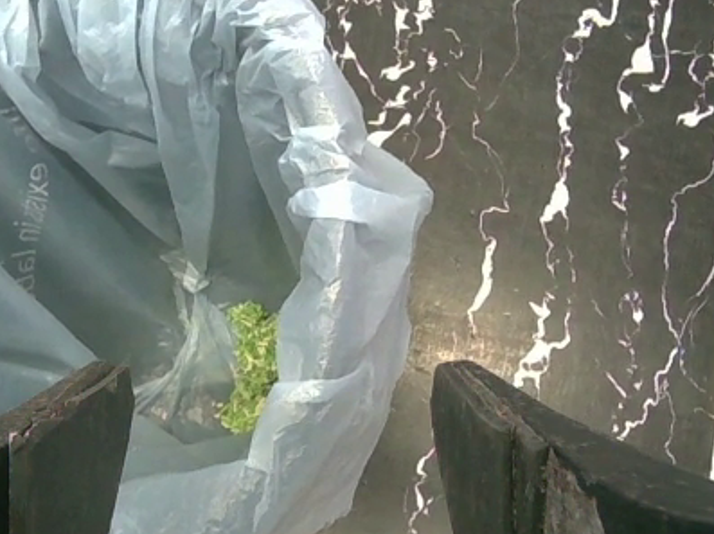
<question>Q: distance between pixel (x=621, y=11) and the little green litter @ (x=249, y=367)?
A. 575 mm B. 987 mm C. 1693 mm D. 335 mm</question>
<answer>D. 335 mm</answer>
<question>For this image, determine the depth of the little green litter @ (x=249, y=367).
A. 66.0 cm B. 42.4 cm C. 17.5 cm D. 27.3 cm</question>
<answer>B. 42.4 cm</answer>
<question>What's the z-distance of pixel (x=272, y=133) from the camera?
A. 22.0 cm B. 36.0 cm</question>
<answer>A. 22.0 cm</answer>
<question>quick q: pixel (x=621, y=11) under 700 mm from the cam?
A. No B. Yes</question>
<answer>B. Yes</answer>
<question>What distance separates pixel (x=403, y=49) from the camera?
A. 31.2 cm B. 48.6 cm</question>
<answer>B. 48.6 cm</answer>
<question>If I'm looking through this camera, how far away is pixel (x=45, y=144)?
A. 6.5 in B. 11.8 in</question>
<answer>B. 11.8 in</answer>
